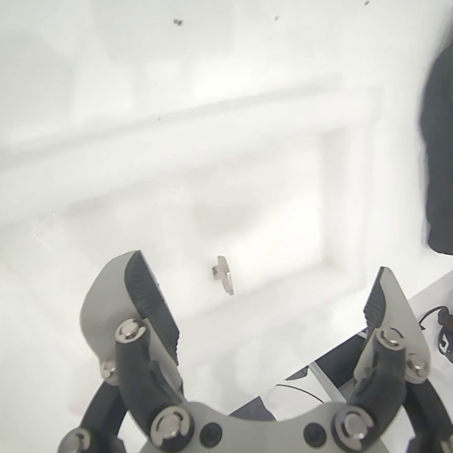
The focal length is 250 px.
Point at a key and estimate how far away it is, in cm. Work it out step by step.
Location: (223, 277)
Edges: (218, 256), (225, 290)
Size in the image = sqrt((225 - 218)^2 + (290 - 256)^2) = 35 px
Real size ≈ 2.9 cm
Distance = focal length * real size / size in the image = 250 * 2.9 / 35 = 20.7 cm
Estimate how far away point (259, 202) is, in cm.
18.9
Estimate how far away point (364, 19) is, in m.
0.162
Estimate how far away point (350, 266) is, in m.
0.281
